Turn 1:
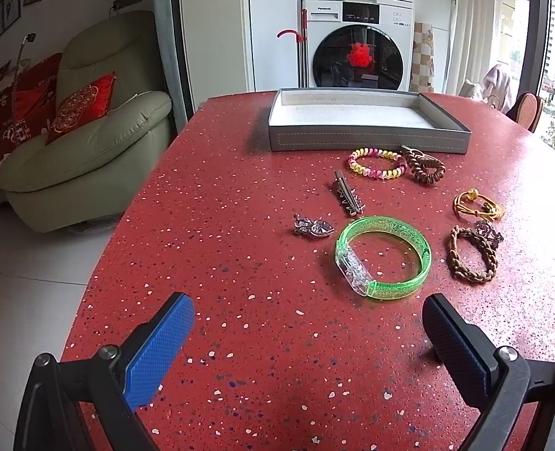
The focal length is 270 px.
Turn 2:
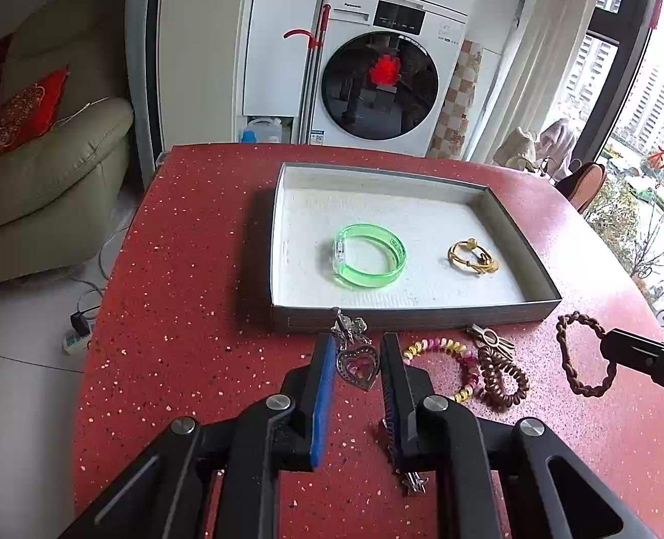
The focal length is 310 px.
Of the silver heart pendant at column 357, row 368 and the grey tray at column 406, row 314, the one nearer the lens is the silver heart pendant.
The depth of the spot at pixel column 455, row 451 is 5.6 cm.
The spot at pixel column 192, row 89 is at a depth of 78.8 cm.
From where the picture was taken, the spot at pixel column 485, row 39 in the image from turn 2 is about 107.8 cm away.
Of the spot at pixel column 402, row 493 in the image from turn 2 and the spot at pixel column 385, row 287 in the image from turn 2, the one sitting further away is the spot at pixel column 385, row 287 in the image from turn 2.
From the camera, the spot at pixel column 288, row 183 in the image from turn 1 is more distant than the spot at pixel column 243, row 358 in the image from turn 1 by 13.9 cm.
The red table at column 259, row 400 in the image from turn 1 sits 13.5 cm from the camera.
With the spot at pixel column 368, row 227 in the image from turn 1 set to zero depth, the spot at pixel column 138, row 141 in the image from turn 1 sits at 65.8 cm.
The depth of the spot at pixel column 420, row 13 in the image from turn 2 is 87.7 cm.
